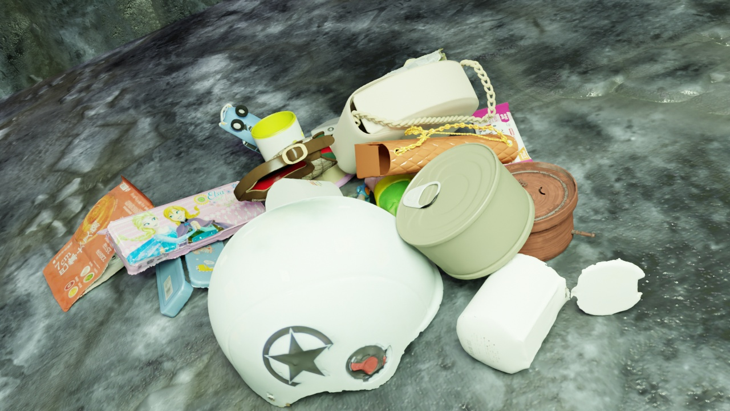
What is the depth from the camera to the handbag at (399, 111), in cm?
77.4
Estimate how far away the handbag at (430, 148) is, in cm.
65.1
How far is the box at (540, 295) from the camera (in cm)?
50.7
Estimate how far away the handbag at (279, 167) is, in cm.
76.1
